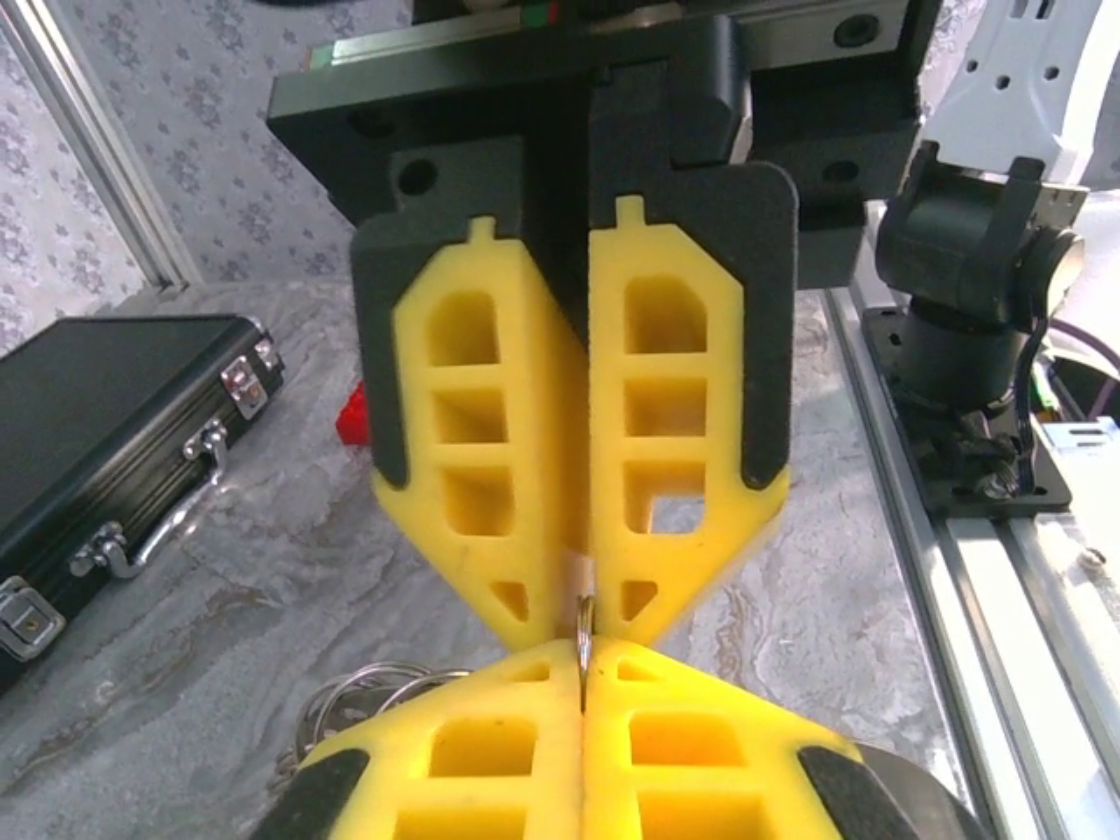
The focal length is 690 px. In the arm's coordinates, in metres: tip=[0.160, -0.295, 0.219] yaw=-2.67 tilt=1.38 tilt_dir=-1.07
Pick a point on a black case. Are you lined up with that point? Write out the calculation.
Black case: pixel (123, 410)
Spot straight below the gripper: below the picture
Offset right in the picture ≈ -0.306 m
Offset up in the picture ≈ 0.287 m
Picture right, in the arm's axes = (cos(yaw), sin(yaw)) = (cos(-2.67), sin(-2.67)) = (-0.891, -0.454)
Picture up, in the arm's axes = (-sin(yaw), cos(yaw)) = (0.454, -0.891)
Move = offset right × picture right + offset up × picture up = -0.306 × (-0.891, -0.454) + 0.287 × (0.454, -0.891) = (0.403, -0.117) m
Target = tip + move = (0.160, -0.295) + (0.403, -0.117) = (0.563, -0.412) m
Distance to move = √(0.403² + (-0.117)²) = 0.420 m
Lined up (within 0.02 m)? 0.420 ≥ 0.02, so no
